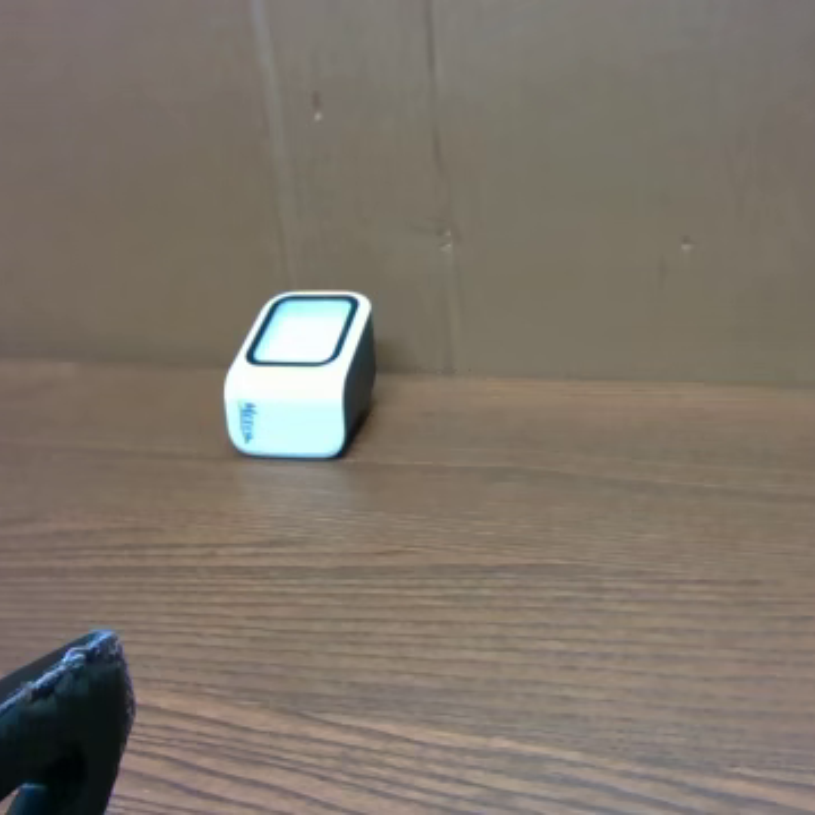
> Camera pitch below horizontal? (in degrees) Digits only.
25
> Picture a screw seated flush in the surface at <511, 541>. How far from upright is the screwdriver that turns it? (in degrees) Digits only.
0
